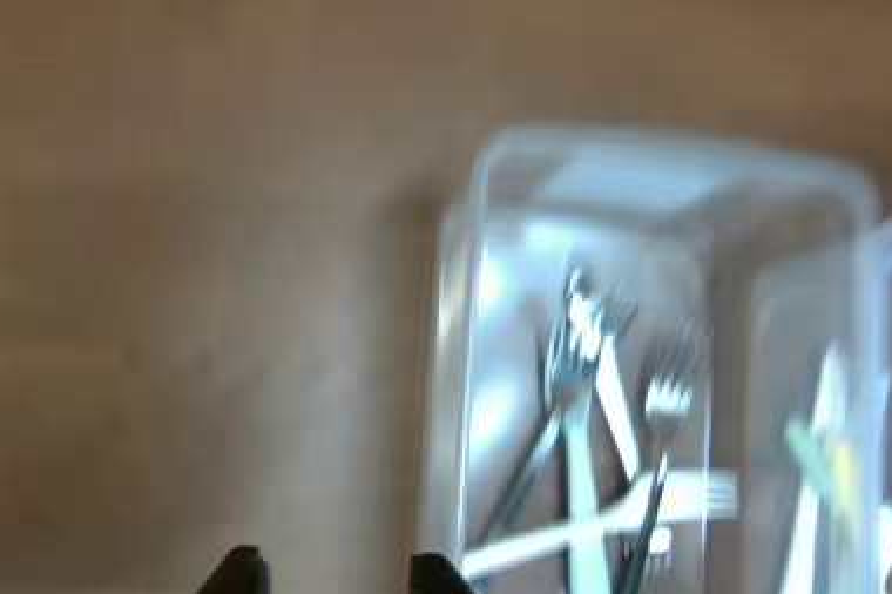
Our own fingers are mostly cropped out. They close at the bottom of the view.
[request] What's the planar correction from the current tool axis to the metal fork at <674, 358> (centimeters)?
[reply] Right: 18.8 centimeters / down: 14.0 centimeters.
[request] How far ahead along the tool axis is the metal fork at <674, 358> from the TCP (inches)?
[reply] About 11.9 inches.
